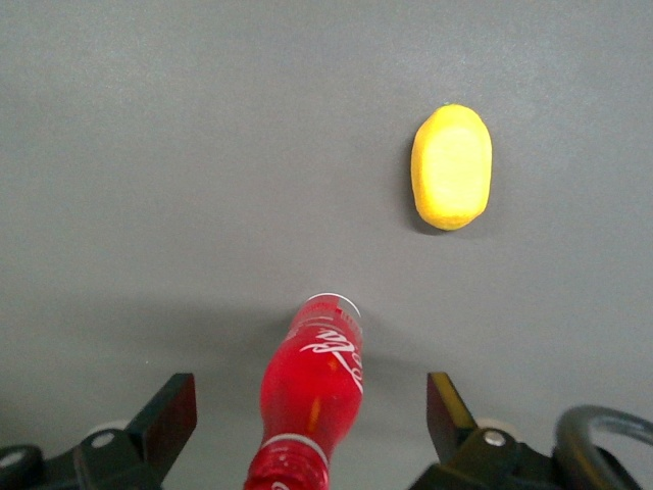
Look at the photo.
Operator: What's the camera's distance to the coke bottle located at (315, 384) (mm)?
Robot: The depth is 170 mm.
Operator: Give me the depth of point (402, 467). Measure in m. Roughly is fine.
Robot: Maybe 0.32 m.
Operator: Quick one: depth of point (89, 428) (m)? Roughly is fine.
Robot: The depth is 0.33 m.
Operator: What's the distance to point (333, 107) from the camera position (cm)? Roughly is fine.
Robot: Its depth is about 29 cm.
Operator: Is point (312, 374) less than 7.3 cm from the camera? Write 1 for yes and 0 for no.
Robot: 0
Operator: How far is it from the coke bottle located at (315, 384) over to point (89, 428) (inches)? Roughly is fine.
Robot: Roughly 11 in.
